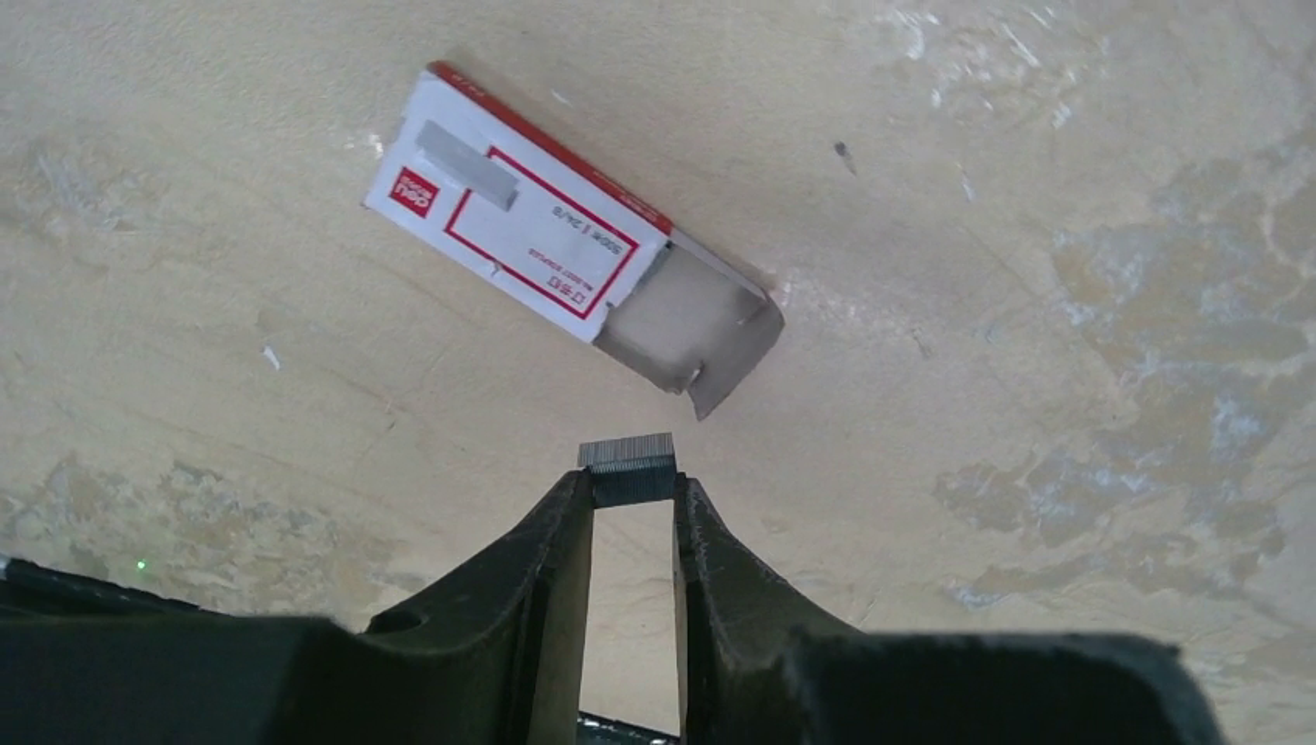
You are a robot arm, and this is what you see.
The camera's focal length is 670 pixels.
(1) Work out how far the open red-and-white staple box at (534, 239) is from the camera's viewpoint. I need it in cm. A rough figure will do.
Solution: 17 cm
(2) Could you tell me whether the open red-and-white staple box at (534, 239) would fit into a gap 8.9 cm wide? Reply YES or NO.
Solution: YES
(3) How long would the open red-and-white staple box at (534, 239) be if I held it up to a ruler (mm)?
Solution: 106 mm
